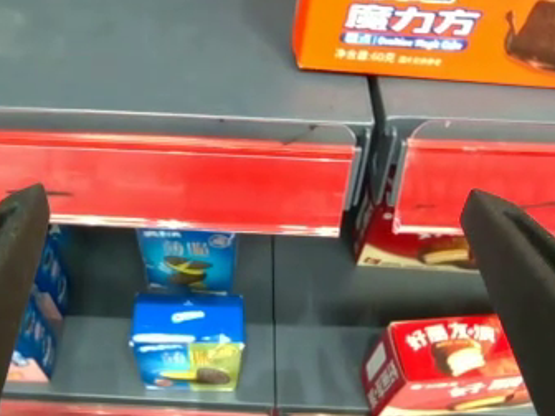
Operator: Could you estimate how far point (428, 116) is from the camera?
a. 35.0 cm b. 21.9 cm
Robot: b
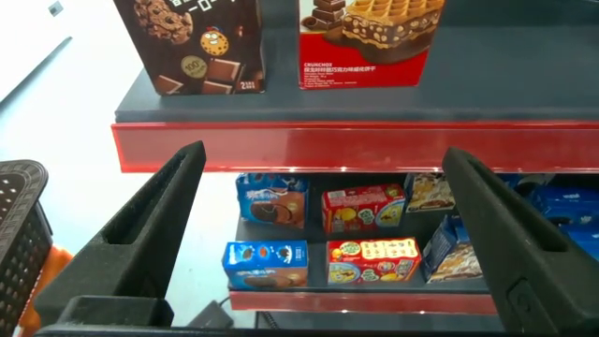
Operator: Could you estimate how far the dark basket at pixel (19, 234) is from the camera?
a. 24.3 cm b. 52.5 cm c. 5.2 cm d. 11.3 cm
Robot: a
